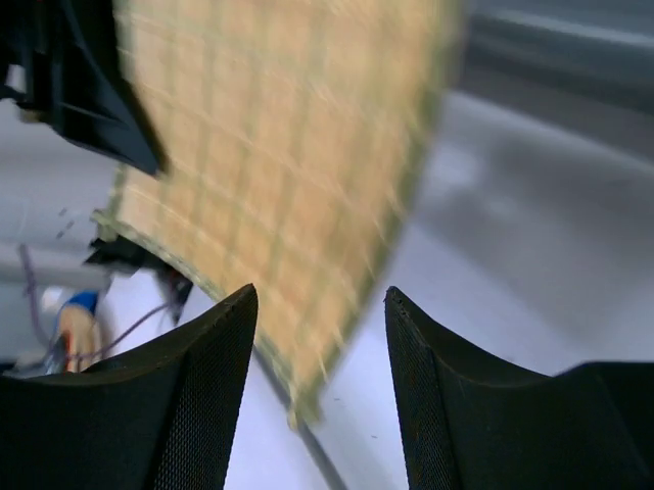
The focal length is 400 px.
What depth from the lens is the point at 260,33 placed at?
0.184 m

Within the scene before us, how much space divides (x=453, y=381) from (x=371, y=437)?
0.339 meters

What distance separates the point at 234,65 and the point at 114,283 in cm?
87.3

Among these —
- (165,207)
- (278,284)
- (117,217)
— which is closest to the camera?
(278,284)

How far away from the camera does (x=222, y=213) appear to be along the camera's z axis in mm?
230

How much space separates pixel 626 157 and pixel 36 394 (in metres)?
0.321

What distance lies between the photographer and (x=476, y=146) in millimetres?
340

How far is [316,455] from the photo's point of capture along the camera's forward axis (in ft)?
1.312

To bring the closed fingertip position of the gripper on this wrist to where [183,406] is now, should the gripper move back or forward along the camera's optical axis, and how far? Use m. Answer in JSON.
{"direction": "back", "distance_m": 0.069}

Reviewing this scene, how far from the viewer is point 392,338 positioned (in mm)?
127

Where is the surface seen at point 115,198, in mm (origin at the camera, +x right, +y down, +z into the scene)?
(-153, -30, 277)

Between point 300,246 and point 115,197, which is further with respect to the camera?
point 115,197

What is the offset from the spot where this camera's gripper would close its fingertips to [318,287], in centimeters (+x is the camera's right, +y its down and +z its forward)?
(-0.3, 0.3, 4.4)

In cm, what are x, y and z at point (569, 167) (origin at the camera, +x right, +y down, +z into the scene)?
(16.7, -5.3, 28.5)

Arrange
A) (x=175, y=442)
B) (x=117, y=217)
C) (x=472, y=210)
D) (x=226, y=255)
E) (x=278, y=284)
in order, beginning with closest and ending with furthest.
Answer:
(x=175, y=442), (x=278, y=284), (x=226, y=255), (x=117, y=217), (x=472, y=210)

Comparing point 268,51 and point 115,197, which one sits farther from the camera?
point 115,197

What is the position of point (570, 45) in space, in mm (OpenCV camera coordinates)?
(170, -143, 288)

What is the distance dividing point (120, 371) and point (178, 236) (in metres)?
0.200

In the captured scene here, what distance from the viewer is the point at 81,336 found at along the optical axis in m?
0.882

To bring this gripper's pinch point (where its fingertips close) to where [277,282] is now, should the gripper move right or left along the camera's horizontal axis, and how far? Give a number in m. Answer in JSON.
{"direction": "left", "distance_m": 0.025}

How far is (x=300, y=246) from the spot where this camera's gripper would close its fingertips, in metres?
0.052

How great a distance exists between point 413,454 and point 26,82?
303 mm

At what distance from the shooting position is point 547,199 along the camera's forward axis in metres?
0.292

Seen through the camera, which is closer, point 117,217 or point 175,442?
point 175,442

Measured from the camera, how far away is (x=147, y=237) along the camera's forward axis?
10.75 inches

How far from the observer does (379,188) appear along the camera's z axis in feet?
0.543

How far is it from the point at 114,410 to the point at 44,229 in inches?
23.43
